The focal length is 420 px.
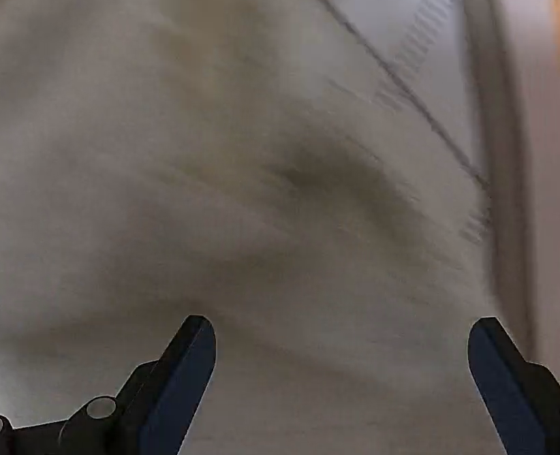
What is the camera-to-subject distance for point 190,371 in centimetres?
9.6

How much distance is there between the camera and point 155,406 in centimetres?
7.6

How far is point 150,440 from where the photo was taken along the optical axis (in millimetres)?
71

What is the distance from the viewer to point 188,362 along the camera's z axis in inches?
3.78

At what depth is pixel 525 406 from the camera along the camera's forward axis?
66mm

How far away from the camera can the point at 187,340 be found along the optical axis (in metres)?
0.100
